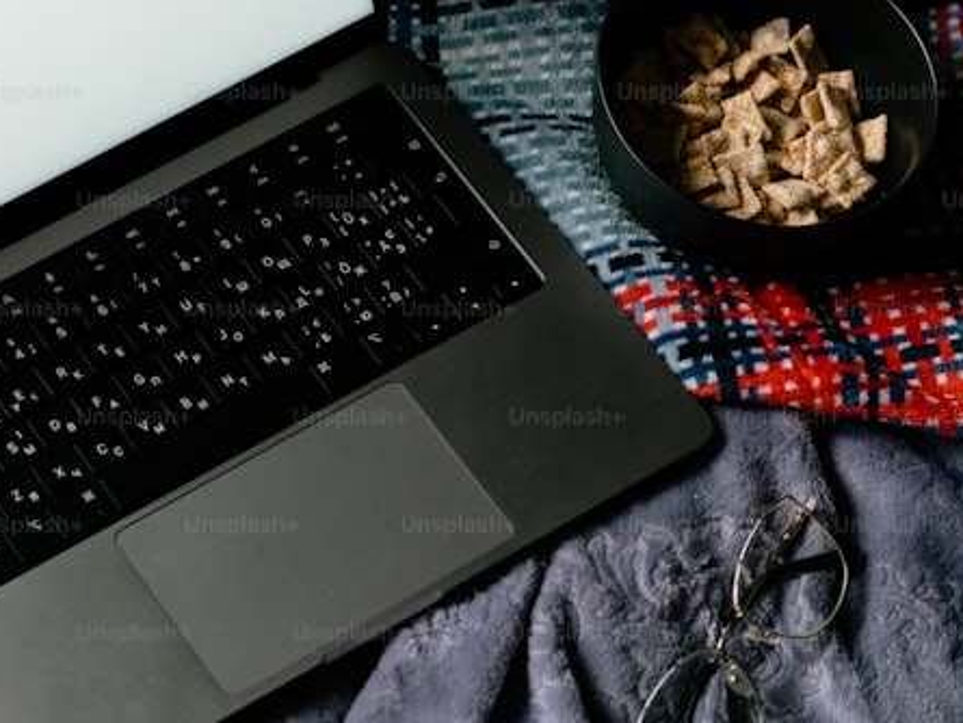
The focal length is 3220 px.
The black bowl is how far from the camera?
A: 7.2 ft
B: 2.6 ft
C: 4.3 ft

C

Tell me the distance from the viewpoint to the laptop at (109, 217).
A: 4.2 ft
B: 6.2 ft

A

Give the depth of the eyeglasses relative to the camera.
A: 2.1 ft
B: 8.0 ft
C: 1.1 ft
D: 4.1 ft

D

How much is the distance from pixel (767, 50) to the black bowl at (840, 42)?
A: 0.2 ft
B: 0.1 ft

B

